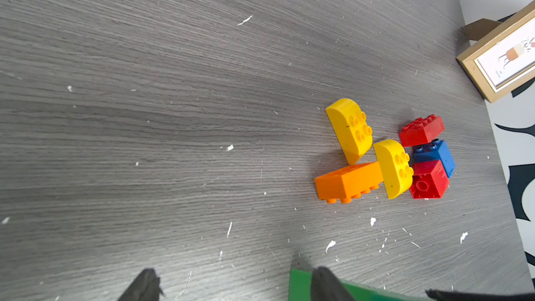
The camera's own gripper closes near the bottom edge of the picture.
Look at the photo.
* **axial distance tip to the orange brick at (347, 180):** 128 millimetres
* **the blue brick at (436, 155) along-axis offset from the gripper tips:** 237 millimetres
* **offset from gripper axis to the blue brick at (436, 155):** 269 millimetres to the right; 93 millimetres down
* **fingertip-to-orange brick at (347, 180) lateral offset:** 102 millimetres to the right
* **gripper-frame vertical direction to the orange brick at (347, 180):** down
